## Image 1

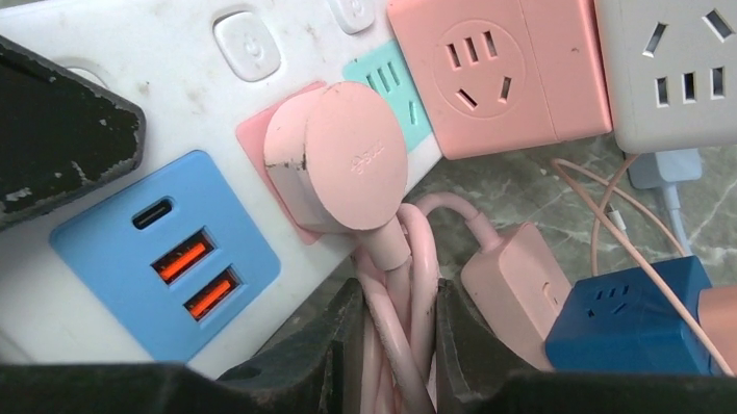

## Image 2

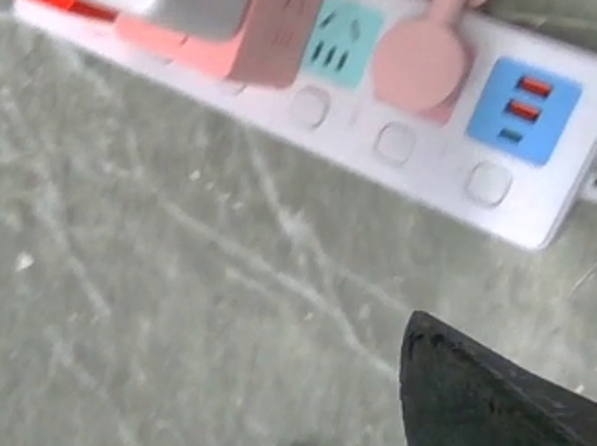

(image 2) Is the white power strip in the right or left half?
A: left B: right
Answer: B
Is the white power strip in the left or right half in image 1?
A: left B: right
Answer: A
